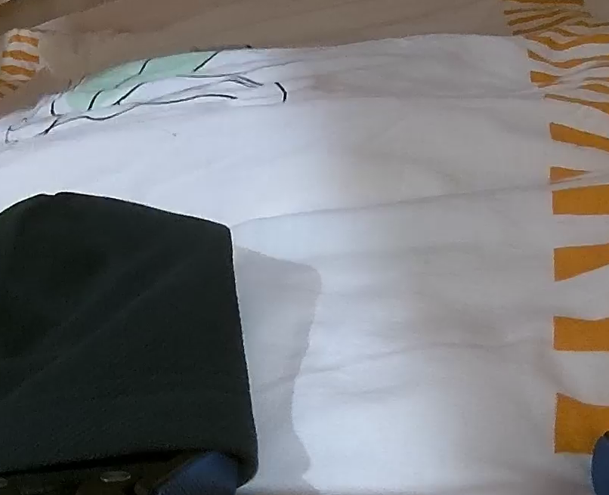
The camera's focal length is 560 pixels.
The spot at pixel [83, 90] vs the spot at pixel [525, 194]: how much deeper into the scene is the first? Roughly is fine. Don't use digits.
thirty-seven centimetres
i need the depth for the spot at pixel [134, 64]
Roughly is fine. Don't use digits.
fifty-eight centimetres
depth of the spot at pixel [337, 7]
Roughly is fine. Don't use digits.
sixty centimetres
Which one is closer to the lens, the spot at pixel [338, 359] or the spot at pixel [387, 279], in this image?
the spot at pixel [338, 359]
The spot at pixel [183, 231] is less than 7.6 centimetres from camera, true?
no
